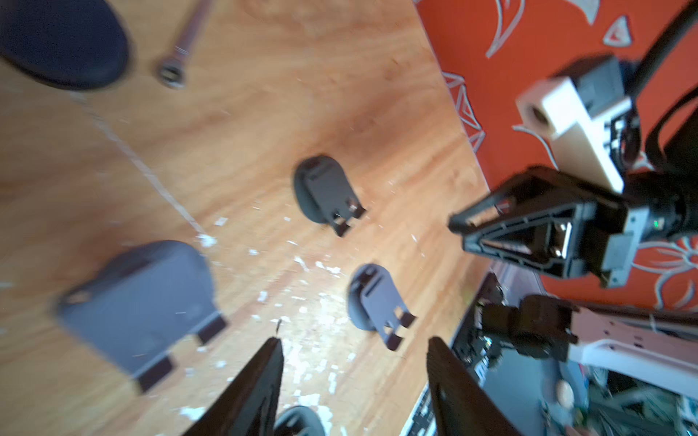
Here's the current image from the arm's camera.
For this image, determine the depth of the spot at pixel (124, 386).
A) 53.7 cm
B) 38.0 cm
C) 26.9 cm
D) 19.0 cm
D)
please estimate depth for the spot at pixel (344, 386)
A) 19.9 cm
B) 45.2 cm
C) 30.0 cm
C)
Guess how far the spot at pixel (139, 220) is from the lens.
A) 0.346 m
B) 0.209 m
B)
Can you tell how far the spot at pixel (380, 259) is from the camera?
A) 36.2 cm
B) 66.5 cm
A)
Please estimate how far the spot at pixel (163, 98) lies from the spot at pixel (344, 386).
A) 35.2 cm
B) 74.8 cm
A)
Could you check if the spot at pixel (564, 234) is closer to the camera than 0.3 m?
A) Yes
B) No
A)
